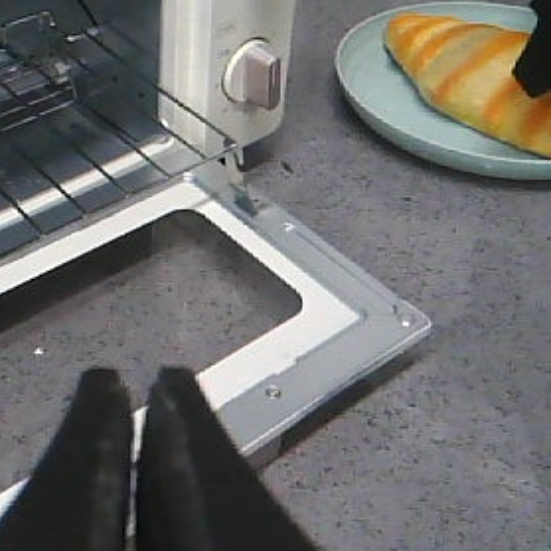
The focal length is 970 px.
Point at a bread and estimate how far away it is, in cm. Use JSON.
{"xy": [459, 62], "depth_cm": 60.1}
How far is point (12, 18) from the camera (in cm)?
57.2
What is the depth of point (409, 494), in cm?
39.0
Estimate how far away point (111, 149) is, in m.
0.509
